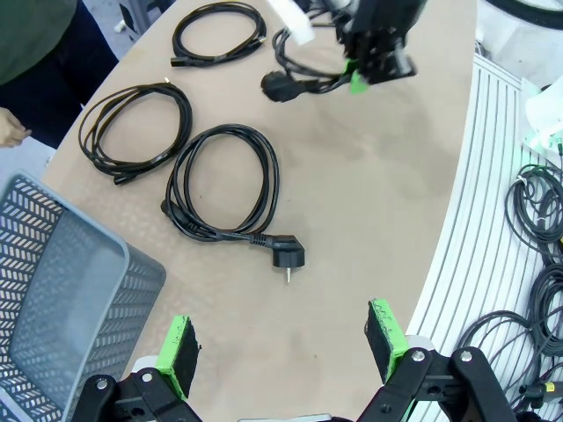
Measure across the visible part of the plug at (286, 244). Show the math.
Physical size ≈ 3.5 cm
Endpoints: (273, 257), (295, 237)
Size in pixels = √((295 - 273)² + (257 - 237)²) = 30 px
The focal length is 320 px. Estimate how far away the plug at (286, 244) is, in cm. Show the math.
Distance from the camera = focal length × physical size / size in pixels = 320 × 3.5 / 30 = 37.3 cm
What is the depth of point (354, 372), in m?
0.352
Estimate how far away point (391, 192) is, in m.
0.412
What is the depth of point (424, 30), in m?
0.499
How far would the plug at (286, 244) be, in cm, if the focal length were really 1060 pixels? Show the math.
Distance from the camera = focal length × physical size / size in pixels = 1060 × 3.5 / 30 = 123.7 cm
